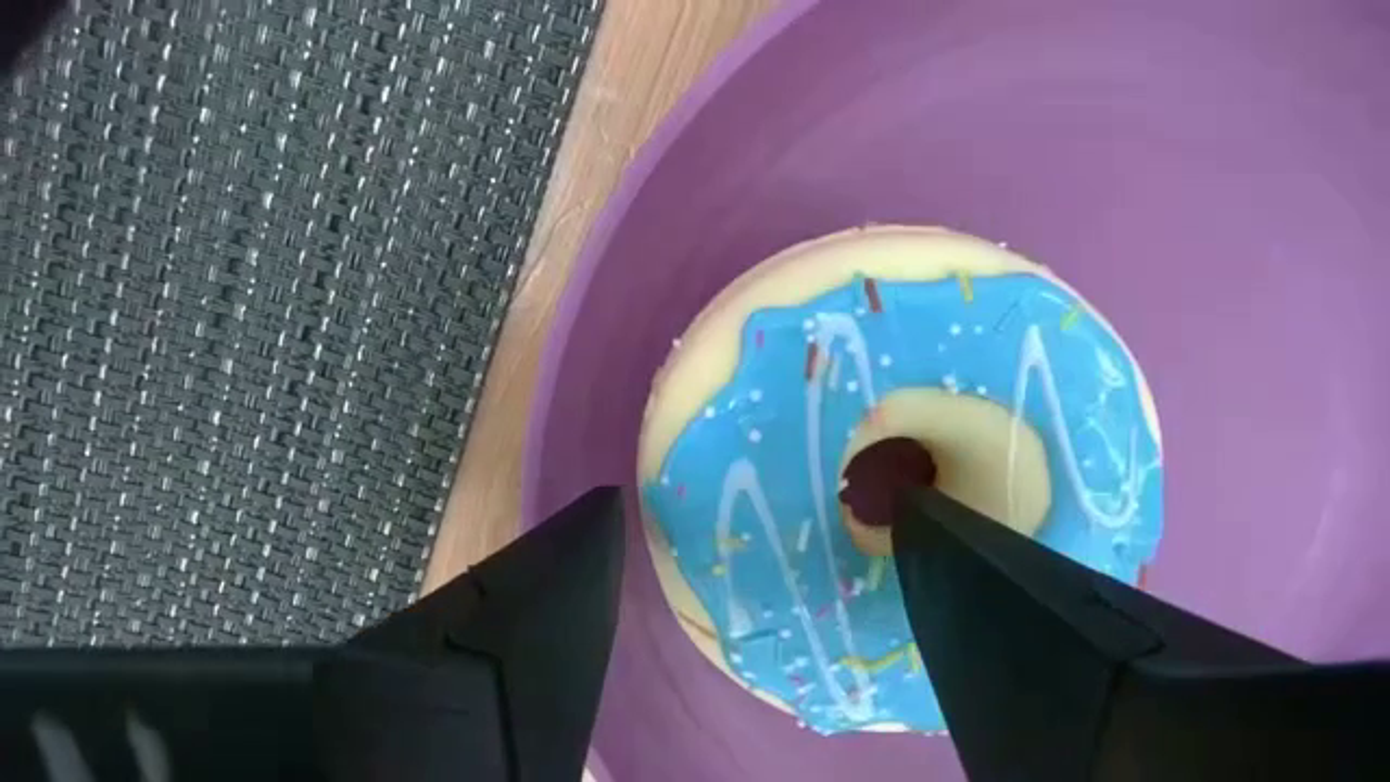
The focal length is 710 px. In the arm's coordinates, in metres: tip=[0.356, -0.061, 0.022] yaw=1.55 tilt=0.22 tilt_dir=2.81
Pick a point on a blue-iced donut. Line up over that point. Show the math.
Blue-iced donut: at (902, 476)
Where the gripper would land: (765, 522)
Error right in the picture ≈ 0.022 m
Error up in the picture ≈ 0.006 m
Picture right, in the arm's axes = (cos(yaw), sin(yaw)) = (cos(1.55), sin(1.55)) = (0.021, 1.000)
Picture up, in the arm's axes = (-sin(yaw), cos(yaw)) = (-1.000, 0.021)
Move = error right * picture right + error up * picture up = 0.022 * (0.021, 1.000) + 0.006 * (-1.000, 0.021) = (-0.006, 0.022) m
Target = tip + move = (0.356, -0.061) + (-0.006, 0.022) = (0.350, -0.039) m
Length of the move = sqrt((-0.006)^2 + 0.022^2) = 0.023 m
Already lined up (within 0.02 m)? 0.023 >= 0.02, so no
